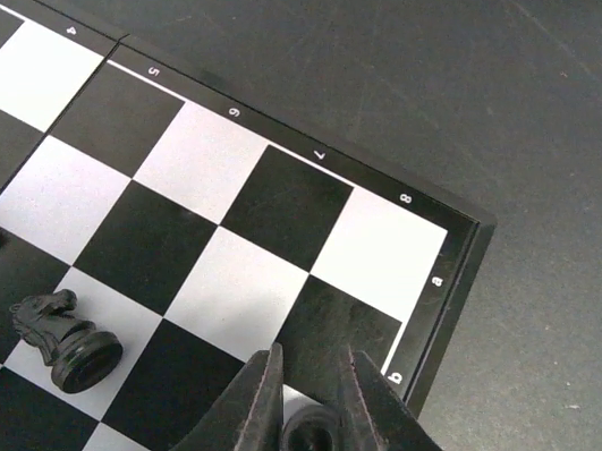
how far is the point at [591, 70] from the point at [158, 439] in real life 8.2 inches
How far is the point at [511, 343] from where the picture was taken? 5.8 inches
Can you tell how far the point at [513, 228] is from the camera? 6.2 inches
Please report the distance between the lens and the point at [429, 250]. 5.5 inches
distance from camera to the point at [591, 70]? 7.1 inches
